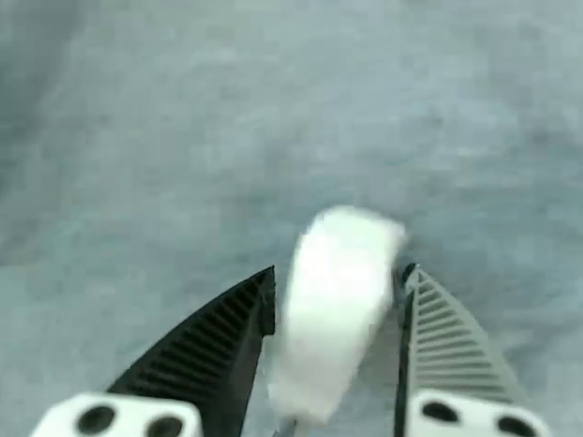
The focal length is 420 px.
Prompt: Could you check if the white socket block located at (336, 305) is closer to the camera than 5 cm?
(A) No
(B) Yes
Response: A

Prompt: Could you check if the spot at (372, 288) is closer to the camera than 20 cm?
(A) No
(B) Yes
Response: B

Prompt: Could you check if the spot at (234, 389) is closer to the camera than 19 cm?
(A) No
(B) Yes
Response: B

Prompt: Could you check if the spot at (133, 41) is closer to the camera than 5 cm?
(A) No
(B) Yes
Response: A

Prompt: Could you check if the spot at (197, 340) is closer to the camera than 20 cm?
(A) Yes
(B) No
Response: A

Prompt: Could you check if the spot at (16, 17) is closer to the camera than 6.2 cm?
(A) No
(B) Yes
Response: A

